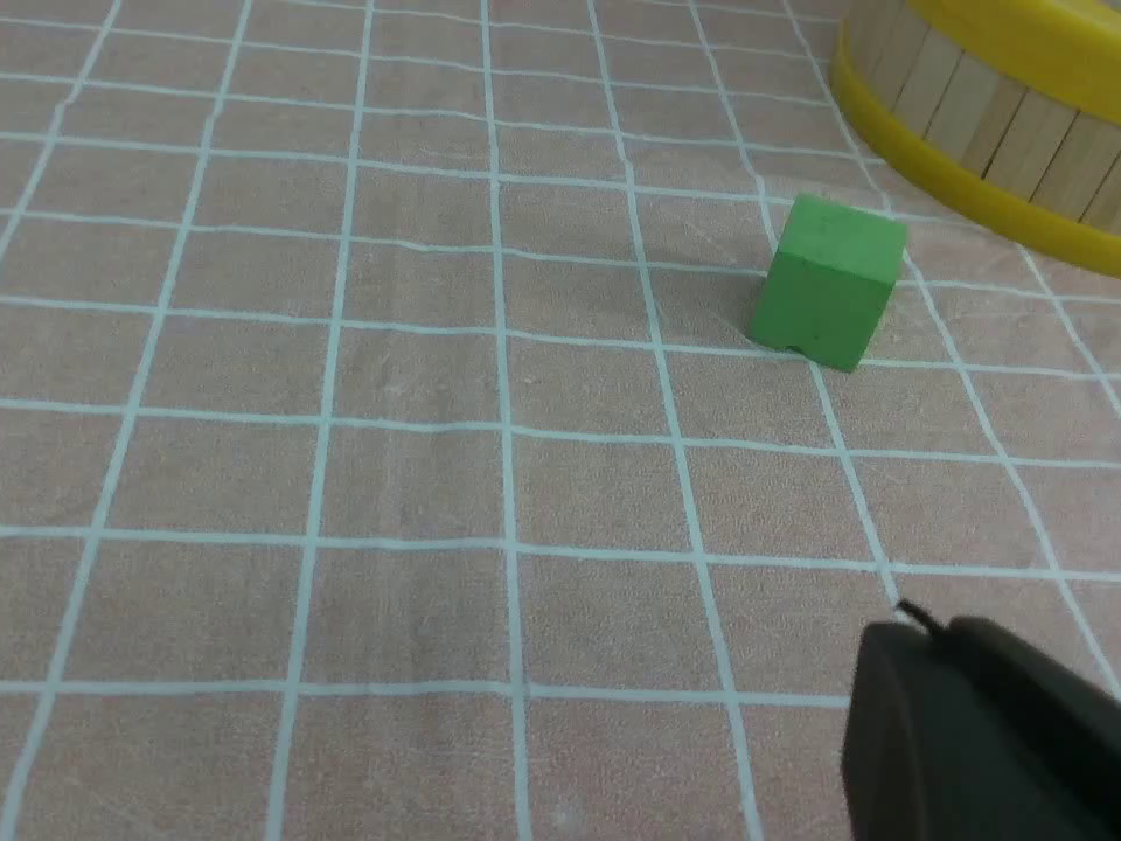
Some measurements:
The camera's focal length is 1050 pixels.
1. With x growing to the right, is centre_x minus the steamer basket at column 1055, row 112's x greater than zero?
no
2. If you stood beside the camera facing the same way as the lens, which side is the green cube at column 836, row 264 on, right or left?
right
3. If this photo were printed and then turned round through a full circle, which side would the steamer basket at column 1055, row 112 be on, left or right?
right
